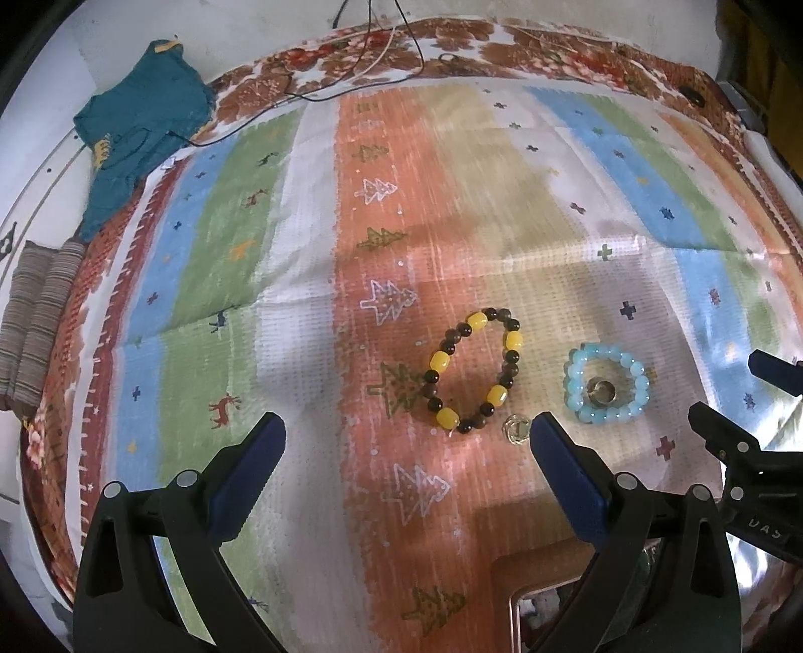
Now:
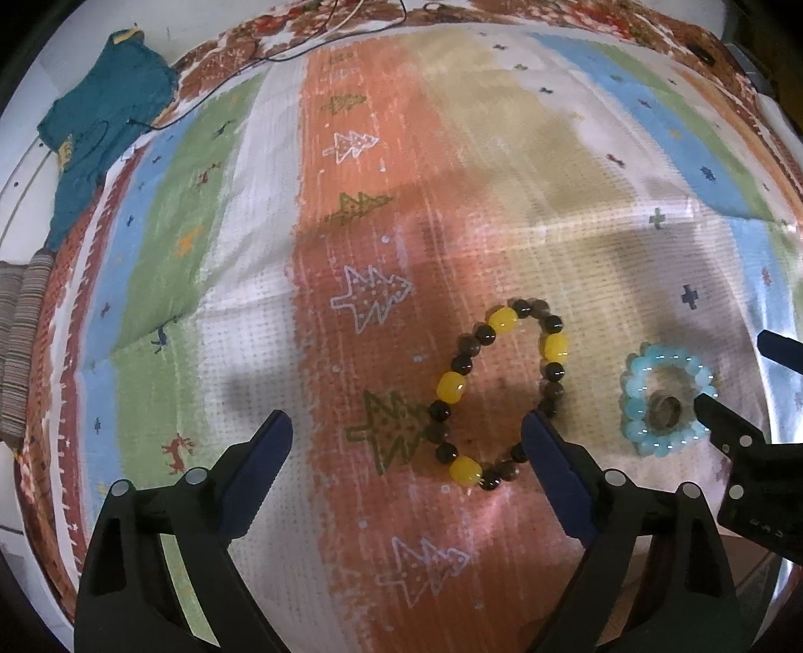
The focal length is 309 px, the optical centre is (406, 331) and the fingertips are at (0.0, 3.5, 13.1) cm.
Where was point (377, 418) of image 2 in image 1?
[388, 380]
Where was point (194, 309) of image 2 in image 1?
[252, 301]
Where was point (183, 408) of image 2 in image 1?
[235, 374]
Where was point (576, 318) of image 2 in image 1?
[531, 322]
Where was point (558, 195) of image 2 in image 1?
[526, 236]
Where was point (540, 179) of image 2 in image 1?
[514, 224]
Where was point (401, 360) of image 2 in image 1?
[407, 344]
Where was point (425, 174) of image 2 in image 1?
[430, 218]
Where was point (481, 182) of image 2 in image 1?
[470, 226]
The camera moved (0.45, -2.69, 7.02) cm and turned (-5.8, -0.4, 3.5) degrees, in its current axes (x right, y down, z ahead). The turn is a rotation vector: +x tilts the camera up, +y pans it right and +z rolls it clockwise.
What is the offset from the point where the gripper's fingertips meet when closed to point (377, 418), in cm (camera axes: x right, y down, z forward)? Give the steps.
Same point in image 1: (388, 380)
Lens distortion: small
With the camera's turn undone = (388, 380) rotated by (5.8, 0.4, -3.5) degrees = (392, 349)
Disparity in y = 349 − 418 = -69 px
Pixels from centre = 349 − 331 = 18 px
Depth = (focal length × move down − pixels from centre × move ahead) ÷ disparity = (309 × (-2.69) − 18 × 7.02) ÷ (-69) = (-831.21 − 126.36) ÷ (-69) = -957.57 ÷ (-69) = 13.9 cm
Right of the camera = (x − centre x) × depth ÷ focal length = (377 − 406) × 13.9 ÷ 309 = -1.3 cm
Down from the camera = (y − centre y) × depth ÷ focal length = (418 − 331) × 13.9 ÷ 309 = 3.9 cm
Offset = (right, down, depth) − fingertips = (-1.3, 3.9, 13.9) − (0.0, 3.5, 13.1) = (-1.3, 0.4, 0.8) cm
Between the fingers? maybe
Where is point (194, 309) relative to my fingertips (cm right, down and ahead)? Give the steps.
Same point in image 1: (252, 301)
Lens distortion: too large to triangulate
Estimated depth ≈ 16.4 cm
Right of the camera ≈ -13.6 cm
Down from the camera ≈ -1.4 cm
Offset = (right, down, depth) − fingertips = (-13.6, -1.4, 16.4) − (0.0, 3.5, 13.1) = (-13.6, -4.9, 3.3) cm
Between the fingers? no
